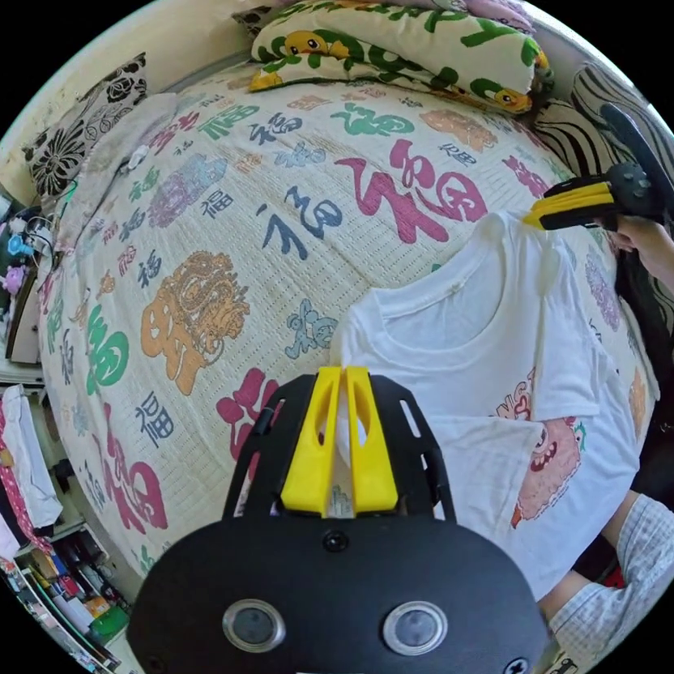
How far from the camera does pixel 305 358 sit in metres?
0.231

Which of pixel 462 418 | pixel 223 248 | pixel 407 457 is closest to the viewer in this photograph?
pixel 407 457

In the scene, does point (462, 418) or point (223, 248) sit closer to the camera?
point (462, 418)

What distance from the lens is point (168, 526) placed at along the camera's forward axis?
0.622 feet

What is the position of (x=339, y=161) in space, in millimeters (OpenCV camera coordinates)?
(2, -259, 281)

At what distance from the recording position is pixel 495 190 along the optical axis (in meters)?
0.273

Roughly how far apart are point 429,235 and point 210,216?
0.299 m

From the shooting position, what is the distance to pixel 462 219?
0.256 m

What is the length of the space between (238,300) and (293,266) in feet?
0.241

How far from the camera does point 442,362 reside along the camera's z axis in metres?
0.219

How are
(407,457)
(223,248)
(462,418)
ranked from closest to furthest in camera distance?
(407,457) → (462,418) → (223,248)

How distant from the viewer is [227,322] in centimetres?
24.4

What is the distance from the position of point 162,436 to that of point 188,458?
49 millimetres

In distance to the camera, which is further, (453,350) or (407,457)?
(453,350)

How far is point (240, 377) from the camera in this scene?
0.231 metres

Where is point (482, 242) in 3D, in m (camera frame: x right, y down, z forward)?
(0.184, -0.126, 0.244)

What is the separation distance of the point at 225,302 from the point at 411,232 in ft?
0.766

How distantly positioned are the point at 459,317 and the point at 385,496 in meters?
0.220

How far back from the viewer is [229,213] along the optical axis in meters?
0.273

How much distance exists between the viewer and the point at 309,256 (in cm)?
25.0

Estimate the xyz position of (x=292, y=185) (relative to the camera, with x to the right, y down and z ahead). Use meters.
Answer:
(-0.060, -0.210, 0.274)

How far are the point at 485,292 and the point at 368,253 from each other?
0.144m
